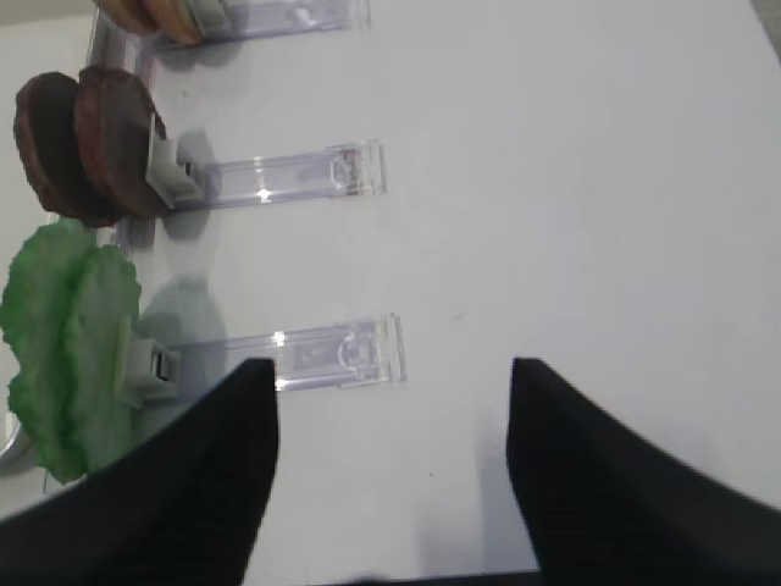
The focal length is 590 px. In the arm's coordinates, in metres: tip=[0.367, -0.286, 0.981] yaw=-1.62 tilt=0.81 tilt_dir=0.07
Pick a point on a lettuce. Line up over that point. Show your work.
Lettuce: at (67, 341)
Where the gripper would land: (435, 485)
Gap right in the picture: about -0.144 m
Gap up in the picture: about 0.048 m
Picture right, in the arm's axes = (cos(yaw), sin(yaw)) = (cos(-1.62), sin(-1.62)) = (-0.049, -0.999)
Picture up, in the arm's axes = (-sin(yaw), cos(yaw)) = (0.999, -0.049)
Move = gap right * picture right + gap up * picture up = -0.144 * (-0.049, -0.999) + 0.048 * (0.999, -0.049) = (0.055, 0.142) m
New position = tip + move = (0.367, -0.286) + (0.055, 0.142) = (0.422, -0.144) m
Length of the move = sqrt(0.055^2 + 0.142^2) = 0.152 m
Lined up before the move (within 0.02 m)? 0.152 >= 0.02, so no
